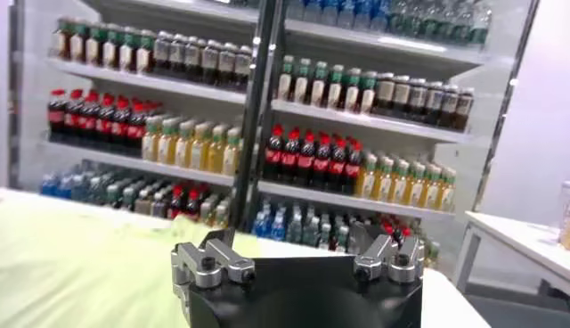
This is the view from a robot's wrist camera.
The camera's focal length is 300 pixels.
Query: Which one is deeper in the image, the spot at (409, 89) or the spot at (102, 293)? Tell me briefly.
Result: It would be the spot at (409, 89).
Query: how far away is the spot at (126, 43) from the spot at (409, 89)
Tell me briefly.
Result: approx 98 cm
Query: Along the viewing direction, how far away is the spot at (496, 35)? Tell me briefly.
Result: Estimated at 118 cm.
